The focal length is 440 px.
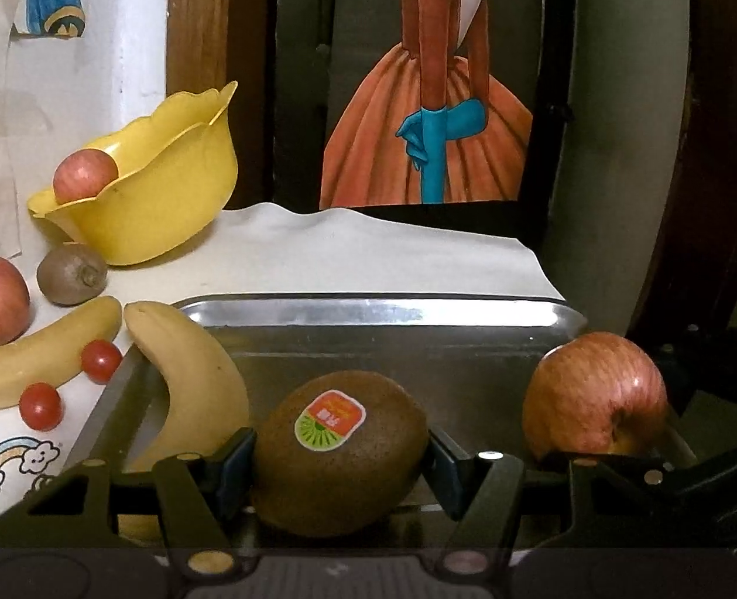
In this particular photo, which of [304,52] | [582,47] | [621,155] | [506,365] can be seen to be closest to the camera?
[506,365]

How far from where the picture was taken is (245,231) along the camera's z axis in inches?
17.63

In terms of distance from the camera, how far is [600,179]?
120.0 cm

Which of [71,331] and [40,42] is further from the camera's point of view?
[40,42]

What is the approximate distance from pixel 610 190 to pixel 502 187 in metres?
0.395

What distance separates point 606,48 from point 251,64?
3.836 feet

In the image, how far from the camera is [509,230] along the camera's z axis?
1171mm

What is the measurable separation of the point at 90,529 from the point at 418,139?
0.914 meters

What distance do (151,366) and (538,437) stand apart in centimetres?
19.8

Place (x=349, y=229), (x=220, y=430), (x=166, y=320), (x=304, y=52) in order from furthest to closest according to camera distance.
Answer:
(x=304, y=52) > (x=349, y=229) > (x=166, y=320) > (x=220, y=430)

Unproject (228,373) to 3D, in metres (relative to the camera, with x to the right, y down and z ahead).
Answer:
(-0.063, 0.033, 0.187)

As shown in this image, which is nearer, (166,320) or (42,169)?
(166,320)

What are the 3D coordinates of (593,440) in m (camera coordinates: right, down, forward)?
(0.086, 0.051, 0.142)

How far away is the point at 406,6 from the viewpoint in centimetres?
71.7

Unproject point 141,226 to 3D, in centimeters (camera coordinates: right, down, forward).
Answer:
(-17.8, -6.0, 30.7)

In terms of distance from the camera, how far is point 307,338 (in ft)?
0.888

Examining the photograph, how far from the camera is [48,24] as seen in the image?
0.905 ft

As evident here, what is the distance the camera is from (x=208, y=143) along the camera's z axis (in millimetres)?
312

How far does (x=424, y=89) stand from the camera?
2.709 feet

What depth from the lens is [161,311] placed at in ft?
0.706

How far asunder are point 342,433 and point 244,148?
57.3 cm

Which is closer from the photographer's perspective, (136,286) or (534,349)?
(534,349)

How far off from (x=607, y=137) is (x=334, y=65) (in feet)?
3.009
